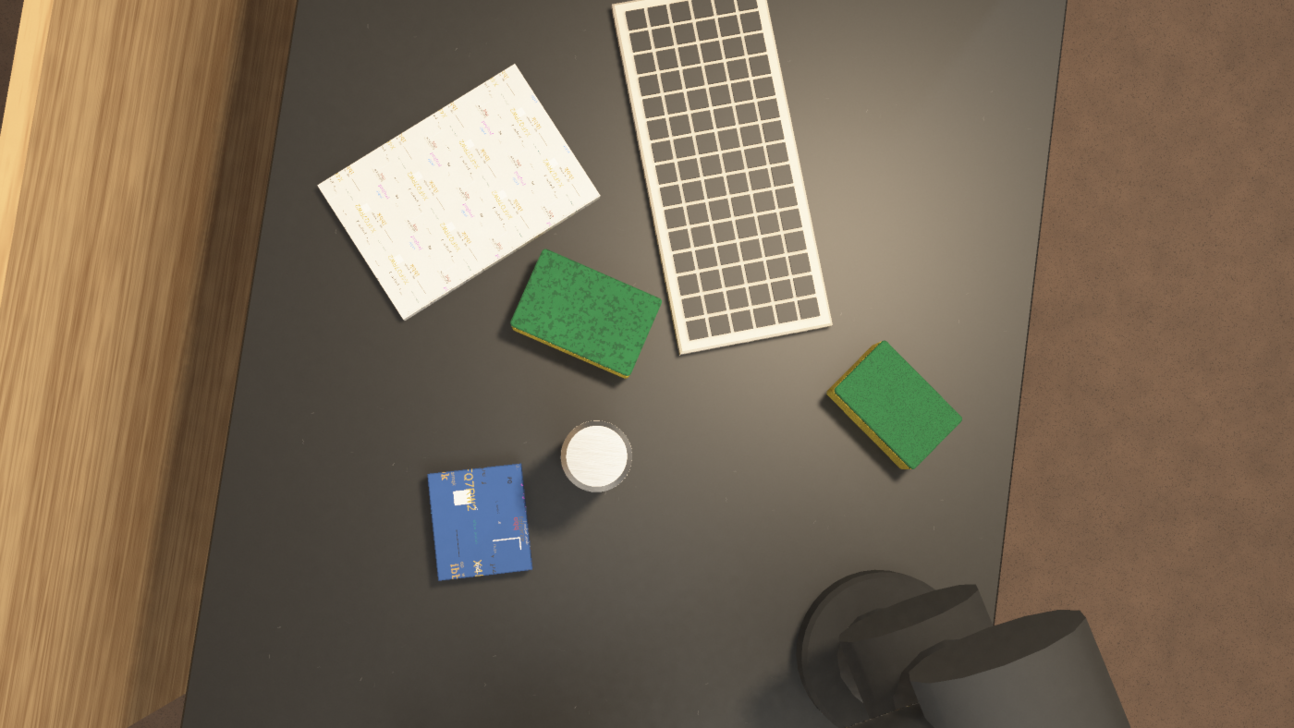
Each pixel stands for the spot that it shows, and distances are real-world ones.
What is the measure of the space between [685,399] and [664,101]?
0.823 ft

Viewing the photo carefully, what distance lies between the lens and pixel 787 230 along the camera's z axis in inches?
47.63

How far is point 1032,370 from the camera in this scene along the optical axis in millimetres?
2064

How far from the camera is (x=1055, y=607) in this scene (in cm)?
204.1

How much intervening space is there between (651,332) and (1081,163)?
3.641 ft

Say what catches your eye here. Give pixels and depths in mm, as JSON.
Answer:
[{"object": "sponge", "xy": [585, 313], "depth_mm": 1171}, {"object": "keyboard", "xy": [721, 171], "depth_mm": 1207}]

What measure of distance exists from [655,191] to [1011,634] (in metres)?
0.525

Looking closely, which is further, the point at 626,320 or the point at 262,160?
the point at 262,160

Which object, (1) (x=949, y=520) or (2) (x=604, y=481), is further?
(1) (x=949, y=520)

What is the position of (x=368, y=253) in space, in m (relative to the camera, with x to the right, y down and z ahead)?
(-0.230, -0.091, 1.191)

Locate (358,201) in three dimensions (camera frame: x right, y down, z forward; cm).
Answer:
(-23.8, -13.4, 119.4)

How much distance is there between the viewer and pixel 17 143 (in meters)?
1.006

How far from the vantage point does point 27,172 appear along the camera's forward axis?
1.011 metres

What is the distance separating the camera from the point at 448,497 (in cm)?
116.7

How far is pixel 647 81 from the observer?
1.209 meters

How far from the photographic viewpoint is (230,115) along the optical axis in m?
1.519

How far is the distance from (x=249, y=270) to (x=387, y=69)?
0.558 metres

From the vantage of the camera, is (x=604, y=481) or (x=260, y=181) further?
(x=260, y=181)
